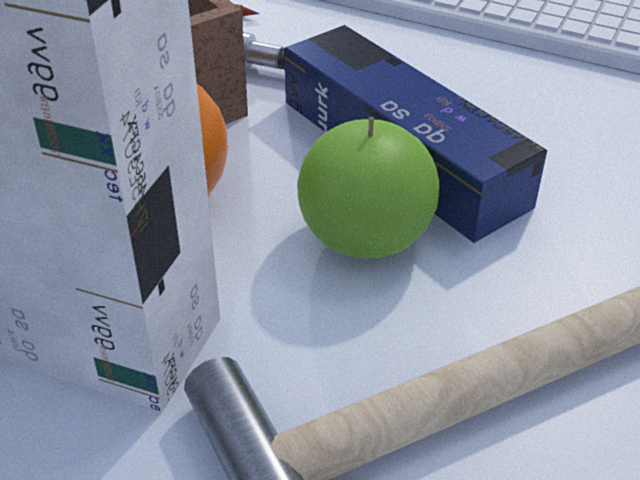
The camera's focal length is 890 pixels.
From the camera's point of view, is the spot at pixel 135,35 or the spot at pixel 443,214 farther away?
spot at pixel 443,214

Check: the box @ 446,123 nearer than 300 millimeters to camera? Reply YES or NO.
NO

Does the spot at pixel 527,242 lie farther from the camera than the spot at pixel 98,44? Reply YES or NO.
YES

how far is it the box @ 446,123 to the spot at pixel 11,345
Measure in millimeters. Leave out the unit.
256

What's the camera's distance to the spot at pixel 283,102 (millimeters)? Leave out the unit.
588

